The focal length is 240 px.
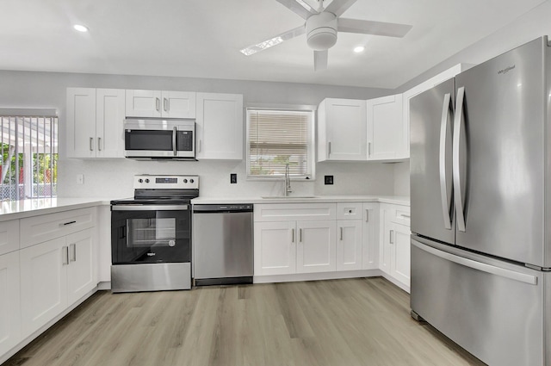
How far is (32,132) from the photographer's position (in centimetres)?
291

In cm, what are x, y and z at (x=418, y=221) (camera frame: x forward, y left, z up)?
(190, -114, -31)

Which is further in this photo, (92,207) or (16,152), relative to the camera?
(16,152)

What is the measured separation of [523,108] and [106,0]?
8.94ft

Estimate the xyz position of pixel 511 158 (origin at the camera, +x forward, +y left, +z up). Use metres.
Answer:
(1.25, -1.23, 0.13)

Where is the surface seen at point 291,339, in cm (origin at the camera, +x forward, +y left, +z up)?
(171, -11, -112)

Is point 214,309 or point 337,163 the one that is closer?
point 214,309

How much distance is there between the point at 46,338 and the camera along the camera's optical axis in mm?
1735

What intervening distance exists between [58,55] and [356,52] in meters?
3.16

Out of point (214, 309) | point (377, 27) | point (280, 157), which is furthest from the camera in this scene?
point (280, 157)

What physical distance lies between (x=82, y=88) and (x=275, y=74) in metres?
2.24

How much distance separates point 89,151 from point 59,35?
44.6 inches

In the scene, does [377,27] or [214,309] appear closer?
[377,27]

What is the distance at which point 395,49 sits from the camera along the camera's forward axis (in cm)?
245

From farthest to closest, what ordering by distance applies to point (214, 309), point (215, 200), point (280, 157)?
point (280, 157) > point (215, 200) > point (214, 309)

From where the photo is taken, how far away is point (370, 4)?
182 cm

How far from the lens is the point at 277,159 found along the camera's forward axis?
129 inches

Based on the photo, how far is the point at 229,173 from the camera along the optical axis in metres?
3.17

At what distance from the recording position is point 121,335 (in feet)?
5.78

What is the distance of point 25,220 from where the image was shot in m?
1.58

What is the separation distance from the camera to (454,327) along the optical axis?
1566mm

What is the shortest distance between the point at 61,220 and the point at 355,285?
283cm

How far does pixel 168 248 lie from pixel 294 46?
2432mm
